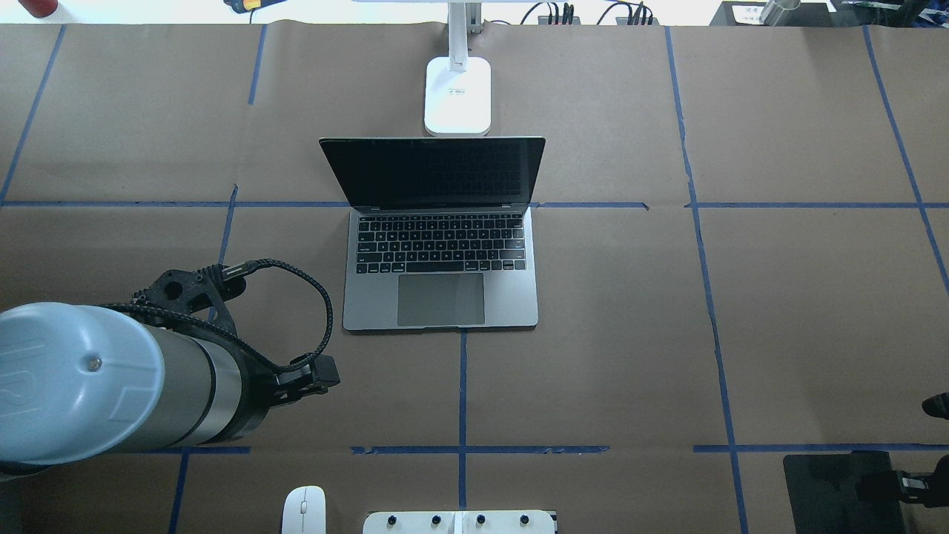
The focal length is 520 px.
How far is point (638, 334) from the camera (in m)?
0.820
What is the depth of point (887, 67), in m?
1.020
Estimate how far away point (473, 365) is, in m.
0.797
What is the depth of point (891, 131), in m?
0.959
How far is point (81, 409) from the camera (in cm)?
23.6
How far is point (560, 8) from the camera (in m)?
1.133
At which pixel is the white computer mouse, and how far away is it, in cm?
(305, 506), 70.7 cm
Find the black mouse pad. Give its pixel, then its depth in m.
(855, 492), 0.738 m
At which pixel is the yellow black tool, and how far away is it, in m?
(242, 7), 1.190 m
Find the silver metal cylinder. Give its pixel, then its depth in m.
(773, 10), 1.077 m
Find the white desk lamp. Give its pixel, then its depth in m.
(457, 86), 0.961 m
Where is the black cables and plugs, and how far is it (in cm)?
(638, 15), 113.5 cm
